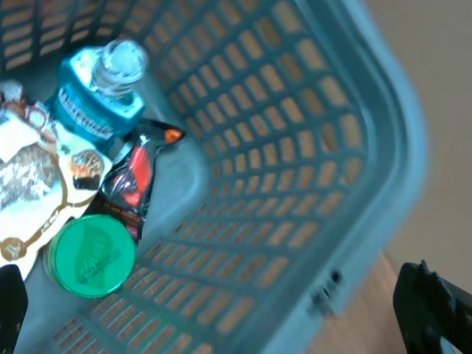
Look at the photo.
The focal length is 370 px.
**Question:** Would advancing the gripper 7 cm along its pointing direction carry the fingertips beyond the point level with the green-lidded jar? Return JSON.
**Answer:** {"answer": false}

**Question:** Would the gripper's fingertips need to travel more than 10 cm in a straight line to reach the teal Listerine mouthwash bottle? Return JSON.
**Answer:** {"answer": true}

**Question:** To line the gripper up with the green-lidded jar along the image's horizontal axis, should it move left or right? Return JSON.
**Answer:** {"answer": "left"}

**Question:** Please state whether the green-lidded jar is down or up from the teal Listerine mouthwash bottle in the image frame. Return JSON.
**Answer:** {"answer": "down"}

